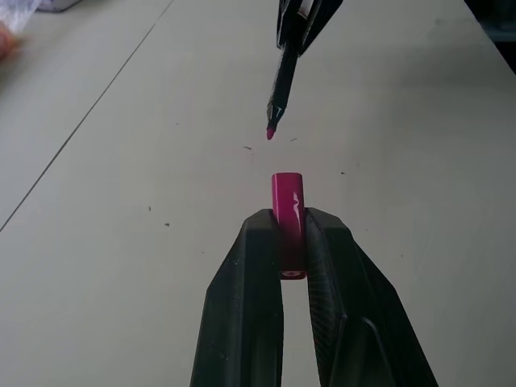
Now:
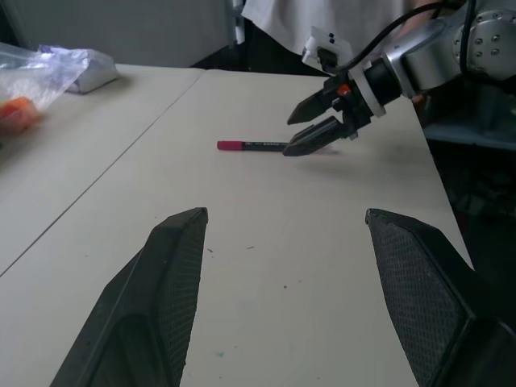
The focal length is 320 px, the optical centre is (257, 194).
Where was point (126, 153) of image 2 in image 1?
[126, 66]
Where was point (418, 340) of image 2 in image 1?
on the gripper
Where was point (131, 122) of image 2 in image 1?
[123, 34]
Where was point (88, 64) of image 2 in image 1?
out of view
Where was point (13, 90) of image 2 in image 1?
out of view
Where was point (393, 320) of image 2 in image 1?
on the gripper
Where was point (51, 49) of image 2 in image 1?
out of view
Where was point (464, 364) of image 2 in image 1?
on the gripper
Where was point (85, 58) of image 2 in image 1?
out of view
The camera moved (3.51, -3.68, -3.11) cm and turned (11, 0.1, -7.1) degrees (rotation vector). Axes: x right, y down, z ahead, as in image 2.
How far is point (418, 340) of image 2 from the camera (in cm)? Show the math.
In image 1: it moves with the camera, so can't triangulate
Estimated depth: about 7.1 cm
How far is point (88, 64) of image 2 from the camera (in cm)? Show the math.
In image 1: out of view, so can't triangulate
Estimated depth: about 51.1 cm
